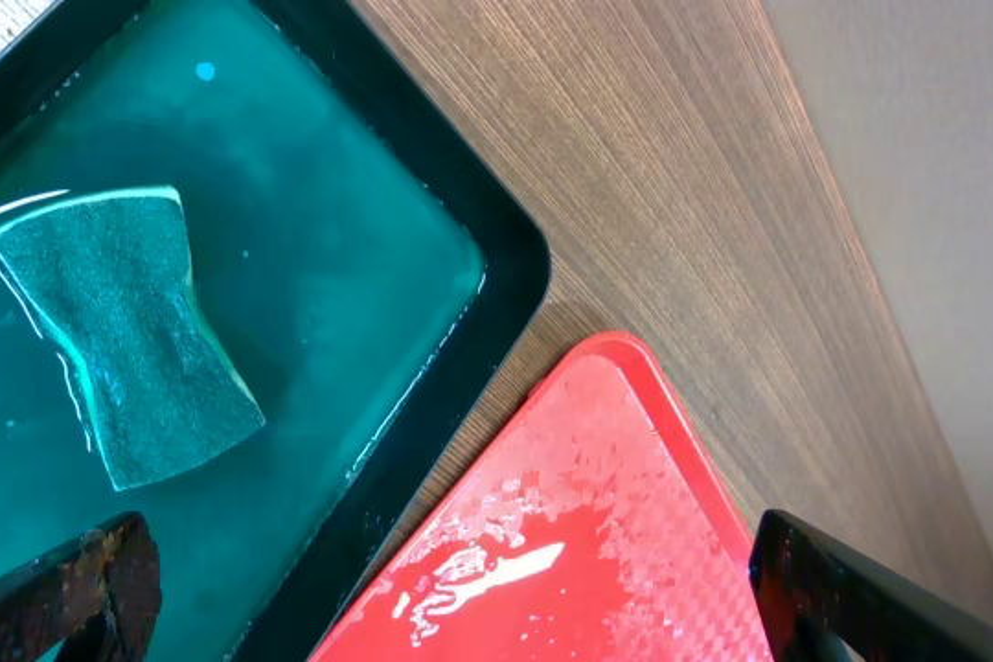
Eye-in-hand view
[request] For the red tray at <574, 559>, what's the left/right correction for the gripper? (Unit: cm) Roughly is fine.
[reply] right: 7 cm
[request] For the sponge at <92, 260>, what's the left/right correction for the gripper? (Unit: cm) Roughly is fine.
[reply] left: 11 cm
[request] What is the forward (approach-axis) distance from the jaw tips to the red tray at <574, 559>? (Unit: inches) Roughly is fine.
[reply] 7 in
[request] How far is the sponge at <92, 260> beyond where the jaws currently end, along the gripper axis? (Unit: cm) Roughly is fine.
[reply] 10 cm
